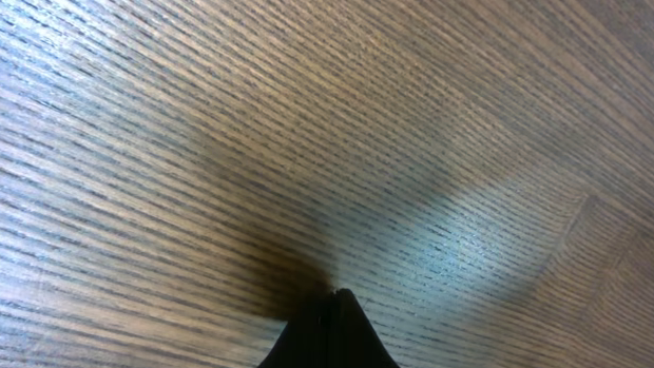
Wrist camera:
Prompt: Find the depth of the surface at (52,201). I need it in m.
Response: Approximately 0.073 m.

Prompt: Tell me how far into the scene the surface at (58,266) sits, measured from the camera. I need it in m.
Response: Approximately 0.077 m.

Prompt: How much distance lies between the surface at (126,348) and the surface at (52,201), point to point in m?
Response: Approximately 0.040 m.

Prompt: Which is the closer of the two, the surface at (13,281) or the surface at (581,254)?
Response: The surface at (13,281).

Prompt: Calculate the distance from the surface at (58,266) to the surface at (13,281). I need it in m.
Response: Approximately 0.009 m.

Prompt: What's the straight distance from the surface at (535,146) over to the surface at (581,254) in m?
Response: Approximately 0.054 m.

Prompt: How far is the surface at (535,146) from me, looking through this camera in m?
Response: Approximately 0.111 m.

